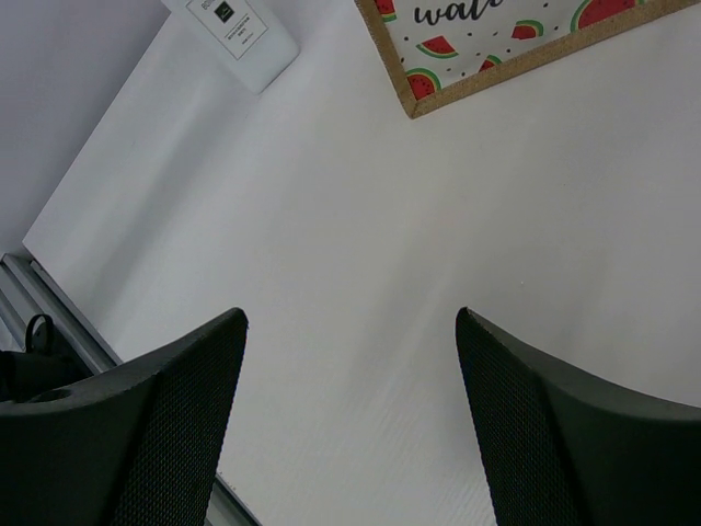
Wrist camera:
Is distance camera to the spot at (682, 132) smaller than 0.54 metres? Yes.
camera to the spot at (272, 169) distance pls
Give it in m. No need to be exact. 0.44 metres, roughly.
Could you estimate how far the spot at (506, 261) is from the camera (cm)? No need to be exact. Its depth is about 30 centimetres.
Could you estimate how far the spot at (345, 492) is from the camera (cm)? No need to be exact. Close to 30 centimetres.
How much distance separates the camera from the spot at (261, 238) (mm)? Looks like 421 millimetres.
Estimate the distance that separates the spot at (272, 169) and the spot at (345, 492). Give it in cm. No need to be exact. Close to 31 centimetres.
